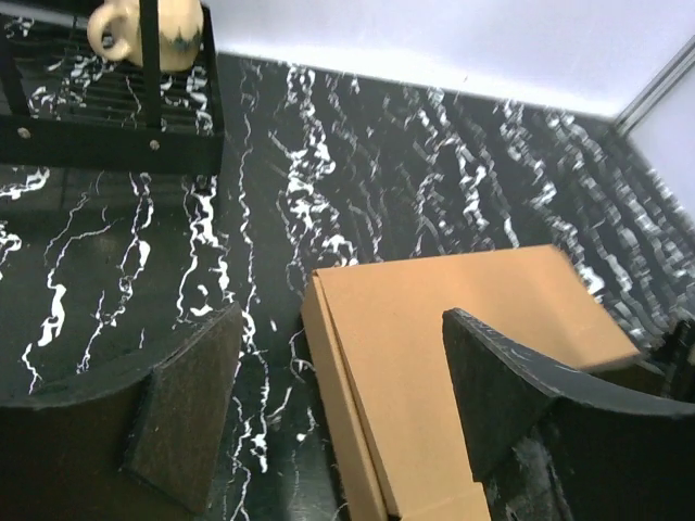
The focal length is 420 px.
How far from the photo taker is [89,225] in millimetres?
373

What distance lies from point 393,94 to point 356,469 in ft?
1.710

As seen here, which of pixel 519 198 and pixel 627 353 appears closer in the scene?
pixel 627 353

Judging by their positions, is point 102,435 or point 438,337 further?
point 438,337

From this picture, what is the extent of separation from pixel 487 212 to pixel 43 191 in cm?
47.2

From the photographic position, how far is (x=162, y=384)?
0.280ft

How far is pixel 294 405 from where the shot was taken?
0.332 m

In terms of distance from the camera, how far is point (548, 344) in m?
0.350

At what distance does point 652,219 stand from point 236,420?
63.6 centimetres

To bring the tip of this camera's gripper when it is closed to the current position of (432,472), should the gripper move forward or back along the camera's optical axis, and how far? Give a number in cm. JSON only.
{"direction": "forward", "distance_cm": 11.8}

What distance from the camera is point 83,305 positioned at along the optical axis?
333mm

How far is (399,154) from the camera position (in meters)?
0.545

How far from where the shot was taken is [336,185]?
484 millimetres

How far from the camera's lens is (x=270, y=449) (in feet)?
1.016

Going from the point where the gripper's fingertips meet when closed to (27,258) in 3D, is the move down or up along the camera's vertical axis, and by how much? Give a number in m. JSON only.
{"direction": "up", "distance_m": 0.024}

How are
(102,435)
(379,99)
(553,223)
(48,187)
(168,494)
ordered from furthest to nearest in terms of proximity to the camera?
(379,99) > (553,223) > (48,187) > (168,494) > (102,435)

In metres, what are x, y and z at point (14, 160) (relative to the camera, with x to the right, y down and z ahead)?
(-0.277, -0.087, 0.347)

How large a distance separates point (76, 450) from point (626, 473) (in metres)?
0.076

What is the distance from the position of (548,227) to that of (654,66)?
454 millimetres

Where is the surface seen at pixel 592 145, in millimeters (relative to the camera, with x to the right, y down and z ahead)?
(404, -197, 696)

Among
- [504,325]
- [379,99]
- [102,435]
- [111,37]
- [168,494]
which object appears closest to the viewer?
[102,435]

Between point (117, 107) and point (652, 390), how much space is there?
542mm

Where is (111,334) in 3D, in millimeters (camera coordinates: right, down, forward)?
(-184, 55, 326)

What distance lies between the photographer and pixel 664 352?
0.744 feet

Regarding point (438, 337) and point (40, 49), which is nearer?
point (438, 337)

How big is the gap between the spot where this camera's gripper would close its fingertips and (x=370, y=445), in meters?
0.154

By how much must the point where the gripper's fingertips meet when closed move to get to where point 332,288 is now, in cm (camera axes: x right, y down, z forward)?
(-1.1, -0.1, 17.9)
